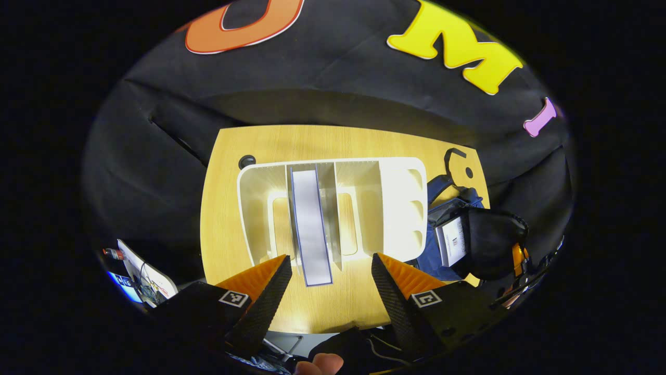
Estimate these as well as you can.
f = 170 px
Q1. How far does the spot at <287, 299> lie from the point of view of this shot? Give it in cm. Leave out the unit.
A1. 33.5

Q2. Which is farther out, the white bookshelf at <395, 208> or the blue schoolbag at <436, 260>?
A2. blue schoolbag

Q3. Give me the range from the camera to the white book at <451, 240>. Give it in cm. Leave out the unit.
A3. 40.0

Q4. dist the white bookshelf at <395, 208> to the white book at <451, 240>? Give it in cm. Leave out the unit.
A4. 32.6

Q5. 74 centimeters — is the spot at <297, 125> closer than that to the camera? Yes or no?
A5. yes

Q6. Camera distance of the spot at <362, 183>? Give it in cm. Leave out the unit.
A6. 38.1

